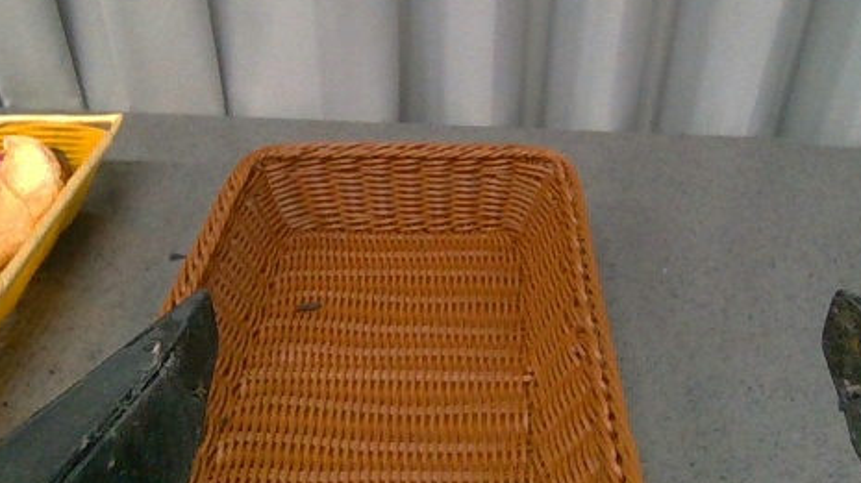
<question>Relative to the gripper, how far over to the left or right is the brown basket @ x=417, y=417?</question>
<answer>24 mm left</answer>
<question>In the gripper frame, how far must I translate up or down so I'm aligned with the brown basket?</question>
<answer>265 mm down</answer>
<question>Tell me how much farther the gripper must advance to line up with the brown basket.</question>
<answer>approximately 200 mm</answer>
